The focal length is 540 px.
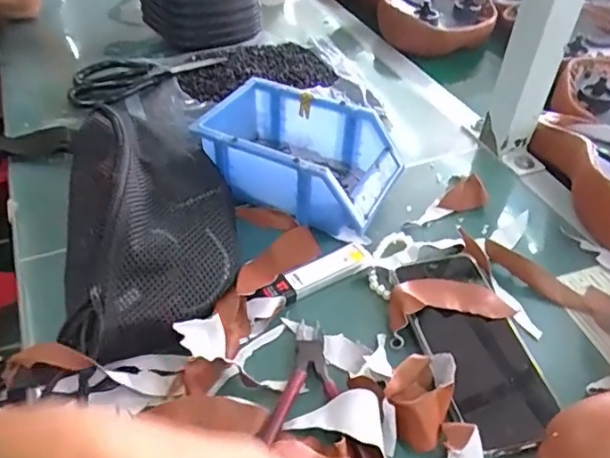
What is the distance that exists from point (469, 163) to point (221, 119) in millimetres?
309

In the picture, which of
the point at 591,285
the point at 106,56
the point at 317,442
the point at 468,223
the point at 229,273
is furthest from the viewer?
the point at 106,56

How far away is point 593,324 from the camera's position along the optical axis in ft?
1.450

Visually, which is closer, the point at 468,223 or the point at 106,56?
the point at 468,223

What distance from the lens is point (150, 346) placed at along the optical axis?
40.2 cm

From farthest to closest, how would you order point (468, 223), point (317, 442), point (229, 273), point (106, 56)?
point (106, 56), point (468, 223), point (229, 273), point (317, 442)

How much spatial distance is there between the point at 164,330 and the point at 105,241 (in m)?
0.080

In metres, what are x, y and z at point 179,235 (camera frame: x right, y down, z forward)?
(-0.101, 0.005, 0.440)

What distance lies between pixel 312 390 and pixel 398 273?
5.04 inches

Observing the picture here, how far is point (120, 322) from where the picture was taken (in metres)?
0.386

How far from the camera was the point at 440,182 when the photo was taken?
1.929 ft

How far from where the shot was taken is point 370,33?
1.178 m

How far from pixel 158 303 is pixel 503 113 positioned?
1.392 feet

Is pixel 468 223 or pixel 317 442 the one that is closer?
pixel 317 442

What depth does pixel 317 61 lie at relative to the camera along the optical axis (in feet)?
2.490

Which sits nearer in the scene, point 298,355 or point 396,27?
point 298,355

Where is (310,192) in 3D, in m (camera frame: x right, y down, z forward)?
(0.005, -0.033, 0.485)

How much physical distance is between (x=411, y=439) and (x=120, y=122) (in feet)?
1.164

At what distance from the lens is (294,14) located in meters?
1.193

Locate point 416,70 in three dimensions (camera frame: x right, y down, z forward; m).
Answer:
(0.178, -0.252, 0.867)

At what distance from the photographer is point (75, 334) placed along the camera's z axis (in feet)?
1.273

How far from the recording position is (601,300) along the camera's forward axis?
0.459 m

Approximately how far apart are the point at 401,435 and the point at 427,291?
0.400ft
